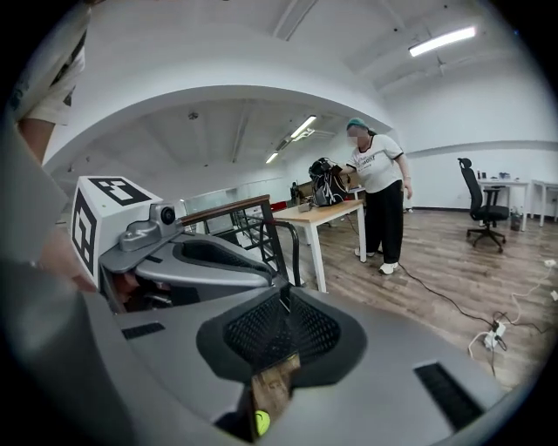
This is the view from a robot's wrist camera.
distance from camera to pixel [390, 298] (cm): 84
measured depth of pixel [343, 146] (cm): 411
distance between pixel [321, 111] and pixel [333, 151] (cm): 161
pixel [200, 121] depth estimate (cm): 289
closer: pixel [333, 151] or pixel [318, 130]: pixel [318, 130]
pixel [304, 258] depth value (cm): 204
